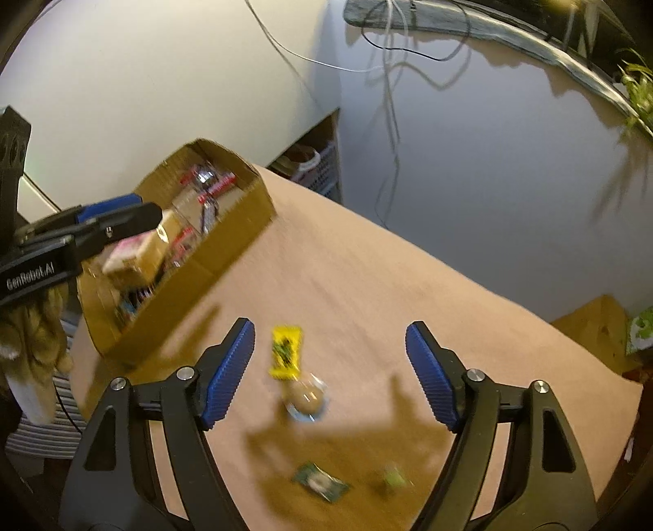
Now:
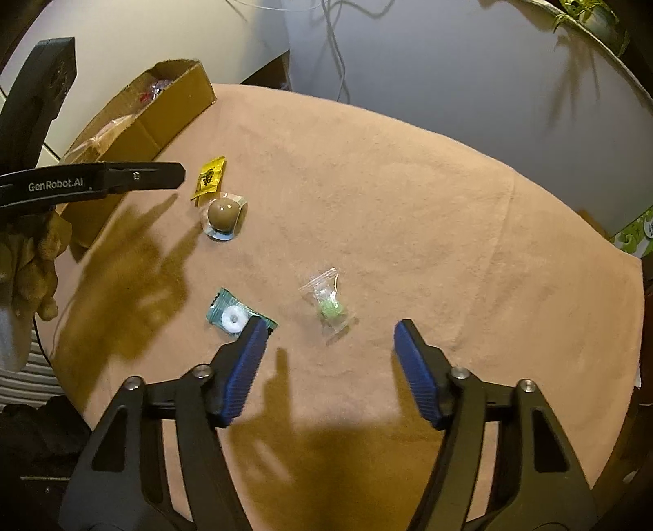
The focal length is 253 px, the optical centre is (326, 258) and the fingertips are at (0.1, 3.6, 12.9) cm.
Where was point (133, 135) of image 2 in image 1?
[184, 271]
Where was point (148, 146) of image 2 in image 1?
[198, 275]
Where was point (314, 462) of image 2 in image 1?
out of view
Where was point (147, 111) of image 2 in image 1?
[203, 245]
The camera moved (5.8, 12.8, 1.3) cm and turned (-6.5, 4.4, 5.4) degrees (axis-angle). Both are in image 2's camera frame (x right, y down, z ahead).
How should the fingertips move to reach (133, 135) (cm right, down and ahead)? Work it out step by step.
In image 1: (184, 271)
Lens distortion: too large to triangulate
Depth by eye ≈ 17.8 cm
Right of the camera ≈ -19.8 cm
Down from the camera ≈ -12.6 cm
From the fingertips = (right, down, depth) - fingertips = (-19.8, -12.6, 17.8) - (0.1, 3.6, 12.9) = (-19.9, -16.2, 4.9) cm
Between the fingers? no
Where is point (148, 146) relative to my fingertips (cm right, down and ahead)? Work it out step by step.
In image 1: (198, 275)
Lens distortion: too large to triangulate
Depth by eye ≈ 20.3 cm
Right of the camera ≈ -19.4 cm
Down from the camera ≈ -12.2 cm
From the fingertips = (right, down, depth) - fingertips = (-19.4, -12.2, 20.3) - (0.1, 3.6, 12.9) = (-19.5, -15.8, 7.4) cm
Between the fingers? no
